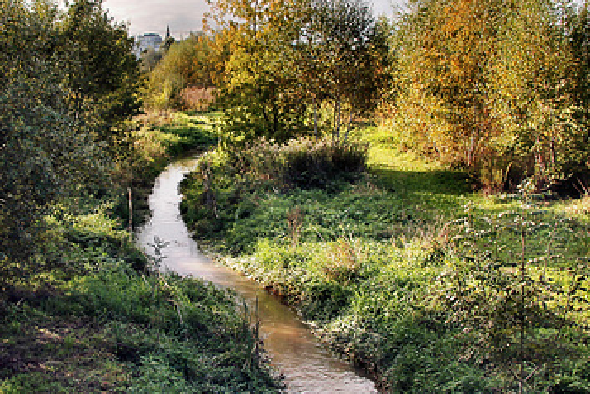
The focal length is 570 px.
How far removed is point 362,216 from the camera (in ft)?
59.9

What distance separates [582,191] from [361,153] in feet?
27.5

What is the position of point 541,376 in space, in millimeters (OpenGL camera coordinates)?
(3658, -2701, -9377)

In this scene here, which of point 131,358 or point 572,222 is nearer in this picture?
point 131,358

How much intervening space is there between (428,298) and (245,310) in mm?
3615

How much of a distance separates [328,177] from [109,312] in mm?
13602

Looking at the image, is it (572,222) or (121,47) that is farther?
(121,47)

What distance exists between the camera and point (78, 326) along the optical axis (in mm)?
9926

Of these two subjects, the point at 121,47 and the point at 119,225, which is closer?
the point at 119,225

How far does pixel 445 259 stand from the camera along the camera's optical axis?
13739 mm

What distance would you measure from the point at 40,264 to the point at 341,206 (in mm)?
11439

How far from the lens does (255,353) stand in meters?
10.5

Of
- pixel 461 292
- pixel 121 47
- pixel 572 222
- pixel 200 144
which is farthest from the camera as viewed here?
pixel 200 144

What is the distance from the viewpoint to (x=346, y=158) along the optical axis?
951 inches

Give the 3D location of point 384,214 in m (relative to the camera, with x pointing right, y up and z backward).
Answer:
(2.67, -0.52, -18.18)

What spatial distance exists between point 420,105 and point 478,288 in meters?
16.9

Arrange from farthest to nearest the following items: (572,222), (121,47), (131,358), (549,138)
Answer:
(121,47), (549,138), (572,222), (131,358)

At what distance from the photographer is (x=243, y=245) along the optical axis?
17.8m

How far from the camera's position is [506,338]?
24.1ft

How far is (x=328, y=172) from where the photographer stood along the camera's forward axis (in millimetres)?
23378

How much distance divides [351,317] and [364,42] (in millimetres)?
16435

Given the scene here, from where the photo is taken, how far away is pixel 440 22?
24.0 metres

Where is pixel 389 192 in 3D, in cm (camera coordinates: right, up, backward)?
(329, 17, -2120)
